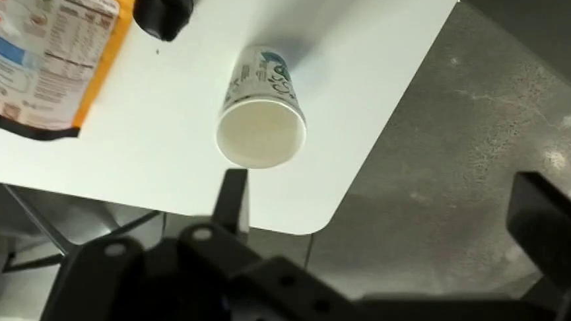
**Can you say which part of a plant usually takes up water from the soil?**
The roots usually take up water from the soil.

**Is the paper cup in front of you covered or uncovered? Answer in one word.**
Uncovered

**How far back from the lens is pixel (338, 275)?**
From the lens, pixel (338, 275) is about 207.4 cm away.

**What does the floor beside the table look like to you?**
Grey, like polished concrete

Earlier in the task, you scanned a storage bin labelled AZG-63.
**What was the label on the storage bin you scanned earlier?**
The storage bin was labelled AZG-63.

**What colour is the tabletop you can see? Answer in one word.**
White

**Give me the depth of the cup at (262, 129).**
The range from the camera to the cup at (262, 129) is 46.3 cm.

